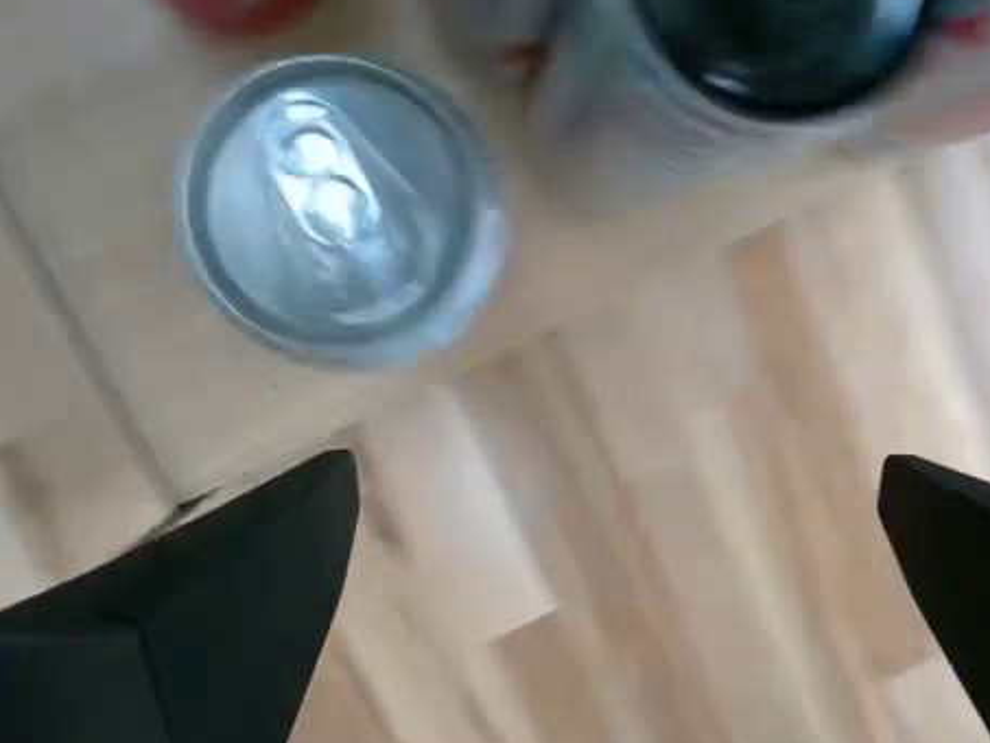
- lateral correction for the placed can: left: 53 mm
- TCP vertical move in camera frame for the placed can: up
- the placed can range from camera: 131 mm
